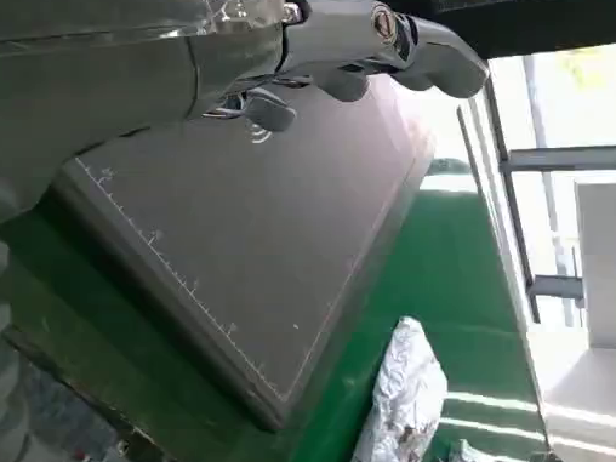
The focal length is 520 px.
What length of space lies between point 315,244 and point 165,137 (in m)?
0.177

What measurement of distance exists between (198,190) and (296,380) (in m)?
0.182

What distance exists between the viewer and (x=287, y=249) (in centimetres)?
42.3

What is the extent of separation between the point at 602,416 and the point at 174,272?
3506 mm

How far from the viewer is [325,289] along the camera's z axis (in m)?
0.466

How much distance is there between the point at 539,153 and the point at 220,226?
9.491 ft

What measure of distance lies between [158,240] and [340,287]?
0.703 ft

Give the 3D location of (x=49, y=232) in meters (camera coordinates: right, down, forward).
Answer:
(-0.139, 0.000, 0.295)

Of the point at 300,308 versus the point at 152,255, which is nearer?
the point at 152,255

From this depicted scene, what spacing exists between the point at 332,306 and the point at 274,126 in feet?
0.563

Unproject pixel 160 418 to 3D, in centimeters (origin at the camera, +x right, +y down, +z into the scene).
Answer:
(-9.8, 12.7, 36.4)

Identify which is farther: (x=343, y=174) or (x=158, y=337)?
(x=343, y=174)

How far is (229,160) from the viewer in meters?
0.368

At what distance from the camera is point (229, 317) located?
0.366 m

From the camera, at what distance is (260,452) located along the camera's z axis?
44.5 centimetres

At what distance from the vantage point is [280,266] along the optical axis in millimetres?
415

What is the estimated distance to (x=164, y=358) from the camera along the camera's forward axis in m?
0.363

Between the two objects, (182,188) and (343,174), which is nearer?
(182,188)

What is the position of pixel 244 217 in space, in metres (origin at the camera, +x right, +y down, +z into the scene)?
(-0.045, -0.010, 0.378)

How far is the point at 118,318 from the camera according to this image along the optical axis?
1.099ft

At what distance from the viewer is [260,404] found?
1.306ft
